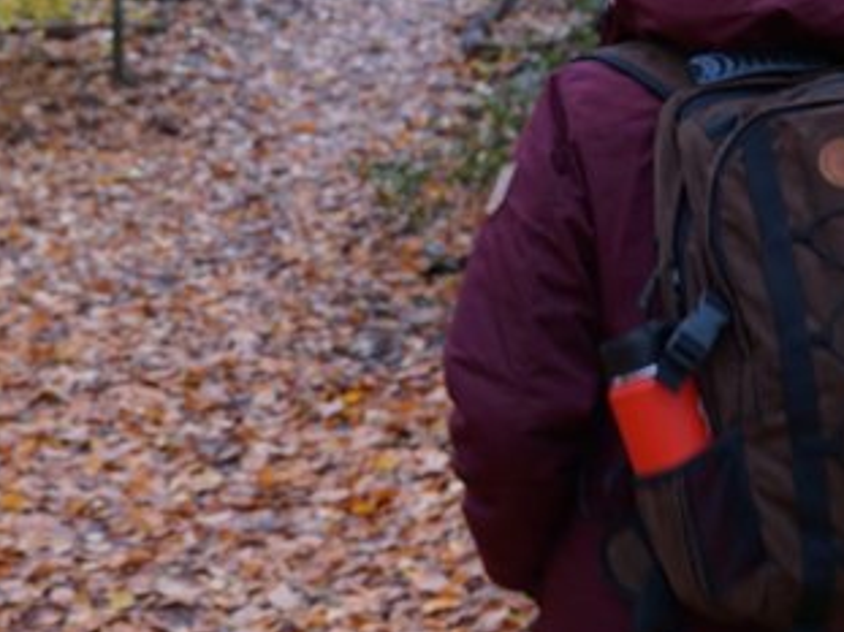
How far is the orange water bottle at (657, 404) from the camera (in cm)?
199.8
